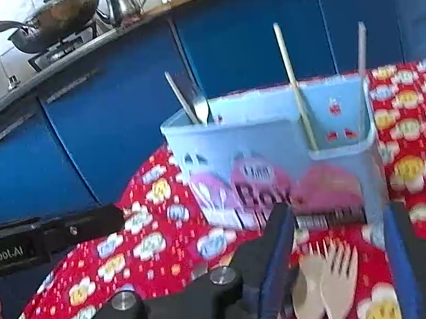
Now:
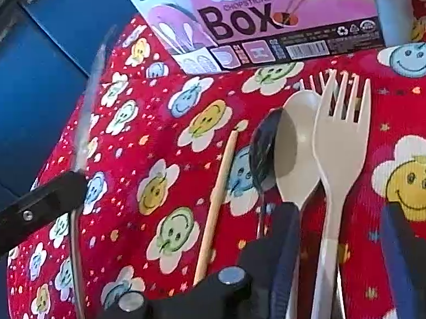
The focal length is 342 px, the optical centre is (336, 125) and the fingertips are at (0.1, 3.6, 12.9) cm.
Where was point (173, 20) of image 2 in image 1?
[211, 184]
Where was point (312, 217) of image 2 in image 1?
out of view
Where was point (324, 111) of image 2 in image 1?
[328, 269]
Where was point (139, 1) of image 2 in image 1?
[184, 163]
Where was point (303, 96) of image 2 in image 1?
[312, 257]
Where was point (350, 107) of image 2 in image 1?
[343, 266]
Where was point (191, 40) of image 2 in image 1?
[223, 202]
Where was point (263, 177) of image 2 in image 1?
[284, 308]
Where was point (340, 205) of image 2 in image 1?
out of view
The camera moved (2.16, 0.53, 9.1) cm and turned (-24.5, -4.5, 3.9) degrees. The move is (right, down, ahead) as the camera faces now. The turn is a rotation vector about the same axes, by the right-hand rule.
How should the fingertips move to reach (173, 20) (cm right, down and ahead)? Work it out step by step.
Same point in image 1: (211, 184)
Lens distortion: too large to triangulate
Estimated depth ≈ 20.6 cm
Right of the camera ≈ -11.2 cm
Down from the camera ≈ -7.2 cm
Offset = (right, down, depth) - fingertips = (-11.2, -7.2, 20.6) - (0.1, 3.6, 12.9) = (-11.3, -10.8, 7.7) cm
Between the fingers? no
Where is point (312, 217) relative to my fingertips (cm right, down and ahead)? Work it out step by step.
Same point in image 1: out of view, so can't triangulate
Estimated depth ≈ 14.2 cm
Right of the camera = (x - centre x) × depth / focal length = (312 - 336) × 14.2 / 342 = -1.0 cm
Down from the camera = (y - centre y) × depth / focal length = (217 - 125) × 14.2 / 342 = 3.8 cm
Offset = (right, down, depth) - fingertips = (-1.0, 3.8, 14.2) - (0.1, 3.6, 12.9) = (-1.1, 0.2, 1.3) cm
Between the fingers? maybe
